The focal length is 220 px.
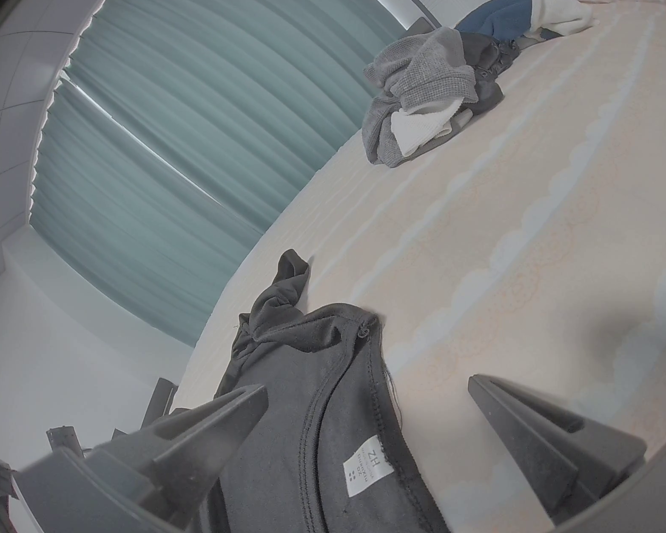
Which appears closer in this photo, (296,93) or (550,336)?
(550,336)

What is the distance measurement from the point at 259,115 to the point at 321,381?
1.53 metres

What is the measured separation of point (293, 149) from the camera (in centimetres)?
132.1

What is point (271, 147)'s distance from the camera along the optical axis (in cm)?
130.1

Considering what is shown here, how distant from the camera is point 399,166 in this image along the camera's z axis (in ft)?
0.86

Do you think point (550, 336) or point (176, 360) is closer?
point (550, 336)

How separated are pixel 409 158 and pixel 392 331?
0.23 meters

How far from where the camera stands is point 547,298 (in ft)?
0.20

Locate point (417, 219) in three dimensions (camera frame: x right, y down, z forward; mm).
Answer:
(65, -37, 161)

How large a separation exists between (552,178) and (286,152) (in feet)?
4.86

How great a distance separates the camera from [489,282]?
87mm

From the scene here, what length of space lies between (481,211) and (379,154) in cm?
23.1

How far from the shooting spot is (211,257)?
165.4 cm

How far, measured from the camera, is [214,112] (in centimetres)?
114.8

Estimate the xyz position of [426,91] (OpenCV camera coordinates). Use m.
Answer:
(0.092, -0.185, 0.181)

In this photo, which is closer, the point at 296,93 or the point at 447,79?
the point at 447,79

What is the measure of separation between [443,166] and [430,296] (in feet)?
0.45

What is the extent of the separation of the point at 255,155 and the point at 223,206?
1.372ft

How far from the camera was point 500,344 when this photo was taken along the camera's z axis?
0.07 m

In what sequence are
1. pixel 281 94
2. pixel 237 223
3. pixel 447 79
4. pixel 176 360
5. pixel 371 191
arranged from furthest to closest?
pixel 176 360 > pixel 237 223 > pixel 281 94 > pixel 371 191 > pixel 447 79

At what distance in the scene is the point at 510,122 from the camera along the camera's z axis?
135mm

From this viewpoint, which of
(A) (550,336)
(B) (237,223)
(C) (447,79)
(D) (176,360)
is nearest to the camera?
(A) (550,336)

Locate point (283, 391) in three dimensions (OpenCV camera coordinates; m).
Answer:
(-0.041, 0.097, 0.158)
